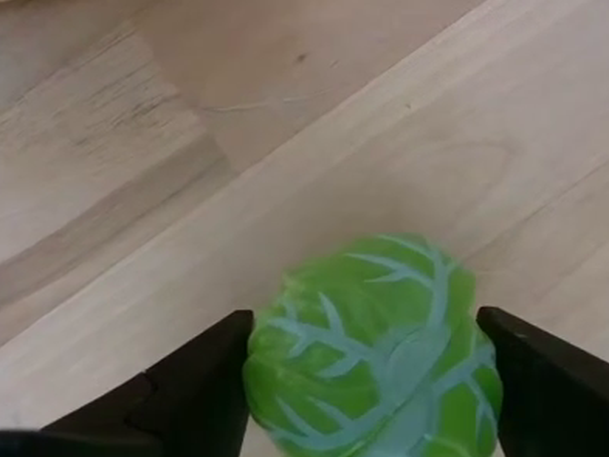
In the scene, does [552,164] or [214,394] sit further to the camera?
[552,164]

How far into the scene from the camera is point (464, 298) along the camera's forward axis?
78 mm

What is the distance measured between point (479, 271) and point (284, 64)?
62 mm

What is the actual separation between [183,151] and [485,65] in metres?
0.07

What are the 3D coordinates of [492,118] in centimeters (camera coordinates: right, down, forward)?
(4.0, -2.3, 10.8)

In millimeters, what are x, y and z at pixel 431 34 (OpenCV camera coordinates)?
(27, -41, 108)

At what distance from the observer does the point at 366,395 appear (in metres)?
0.07

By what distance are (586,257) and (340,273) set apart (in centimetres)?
6.3

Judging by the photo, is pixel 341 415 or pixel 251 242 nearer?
pixel 341 415

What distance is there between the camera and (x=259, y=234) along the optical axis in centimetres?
11.0

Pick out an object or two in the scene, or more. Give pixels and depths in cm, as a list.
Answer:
- green leafy vegetable (371, 372): 7.1 cm

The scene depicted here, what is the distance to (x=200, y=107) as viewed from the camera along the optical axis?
11.1 cm

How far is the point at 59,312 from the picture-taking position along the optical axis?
4.40 inches

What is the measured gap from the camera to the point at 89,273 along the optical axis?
0.11 m

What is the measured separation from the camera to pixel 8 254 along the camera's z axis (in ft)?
0.37

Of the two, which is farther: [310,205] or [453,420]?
[310,205]

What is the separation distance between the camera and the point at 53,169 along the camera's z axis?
0.11 meters

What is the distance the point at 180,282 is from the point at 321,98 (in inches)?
2.00
